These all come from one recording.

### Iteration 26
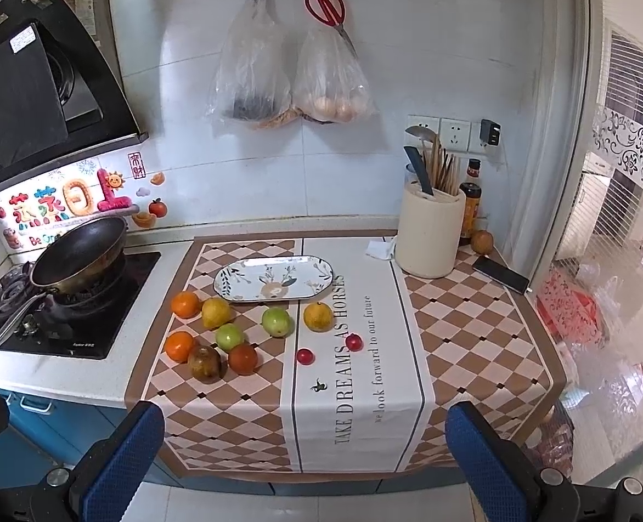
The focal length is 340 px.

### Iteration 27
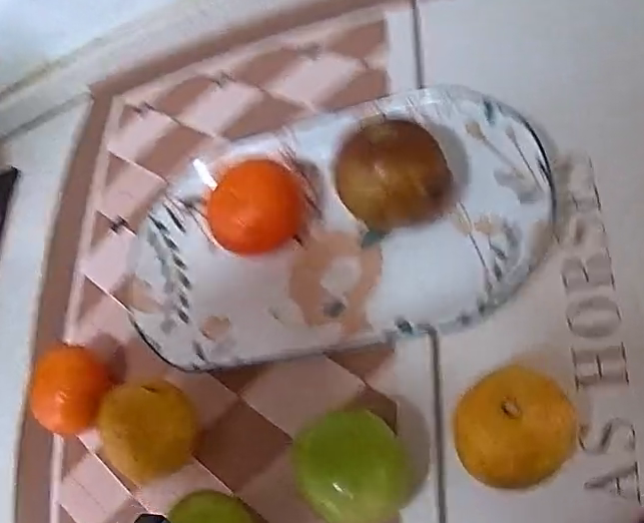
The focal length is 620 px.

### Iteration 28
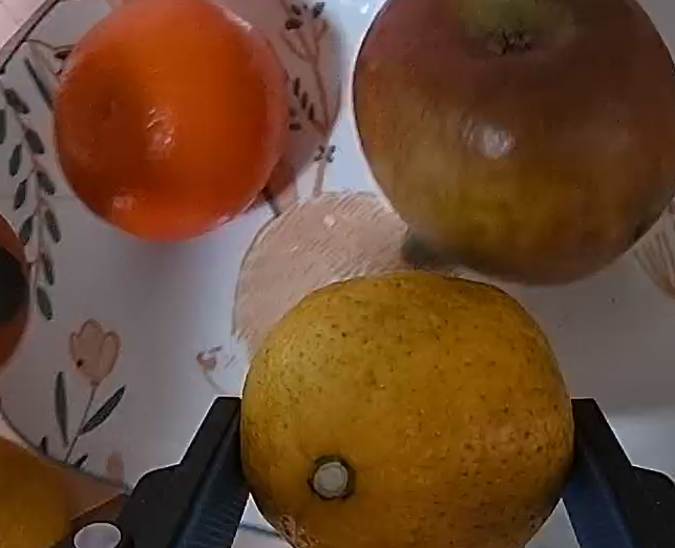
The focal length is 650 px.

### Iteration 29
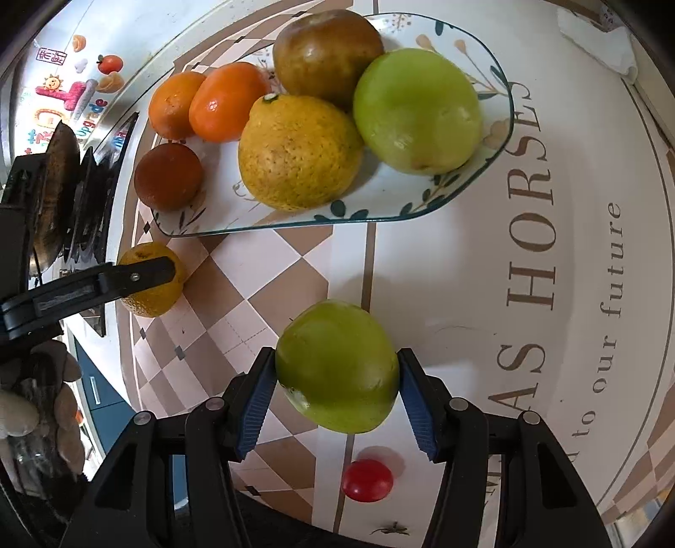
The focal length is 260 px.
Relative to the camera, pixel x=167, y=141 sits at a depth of 21.8cm.
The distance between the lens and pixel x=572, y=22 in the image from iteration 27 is 38.6cm.
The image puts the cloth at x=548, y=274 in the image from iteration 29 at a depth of 9.9cm.
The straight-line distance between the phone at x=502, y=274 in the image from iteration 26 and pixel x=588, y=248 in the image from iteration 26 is 154.9cm.
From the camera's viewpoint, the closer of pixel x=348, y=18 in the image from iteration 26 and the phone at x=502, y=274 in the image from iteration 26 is pixel x=348, y=18 in the image from iteration 26.
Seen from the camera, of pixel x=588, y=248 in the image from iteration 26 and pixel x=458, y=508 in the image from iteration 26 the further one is pixel x=588, y=248 in the image from iteration 26.
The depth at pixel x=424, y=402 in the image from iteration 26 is 52.6cm.
